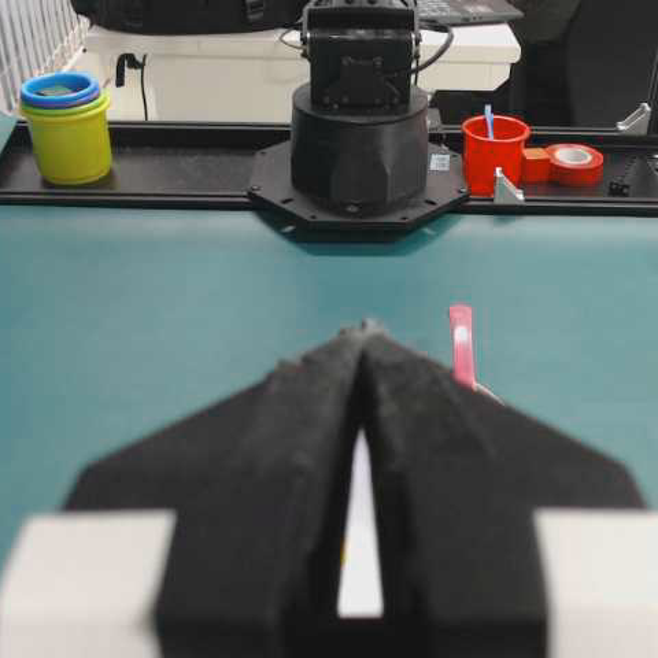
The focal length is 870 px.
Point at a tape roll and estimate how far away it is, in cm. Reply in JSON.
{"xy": [576, 163], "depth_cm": 84.7}
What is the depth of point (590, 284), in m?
0.702
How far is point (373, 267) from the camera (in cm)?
71.2
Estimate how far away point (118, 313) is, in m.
0.650
